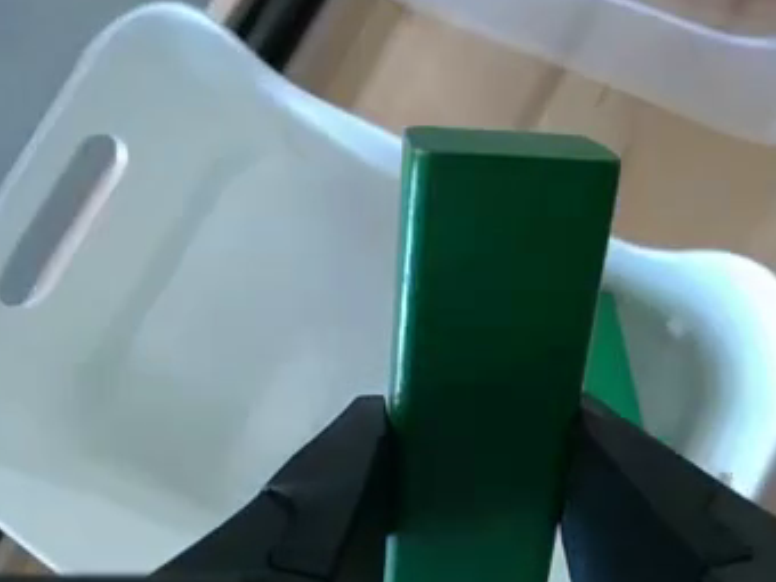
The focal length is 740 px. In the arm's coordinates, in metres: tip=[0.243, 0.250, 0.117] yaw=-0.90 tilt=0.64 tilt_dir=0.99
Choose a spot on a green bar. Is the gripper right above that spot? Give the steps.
Green bar: pixel (498, 382)
Where the gripper would land: (475, 435)
Gap right in the picture ≈ 0.006 m
Gap up in the picture ≈ 0.004 m
Picture right, in the arm's axes = (cos(yaw), sin(yaw)) = (cos(-0.90), sin(-0.90)) = (0.622, -0.783)
Picture up, in the arm's axes = (-sin(yaw), cos(yaw)) = (0.783, 0.622)
Move = gap right · picture right + gap up · picture up = 0.006 · (0.622, -0.783) + 0.004 · (0.783, 0.622) = (0.007, -0.002) m
Target = tip + move = (0.243, 0.250) + (0.007, -0.002) = (0.250, 0.248) m
Length of the move = √(0.007² + (-0.002)²) = 0.007 m
Lined up (within 0.02 m)? 0.007 < 0.02, so yes
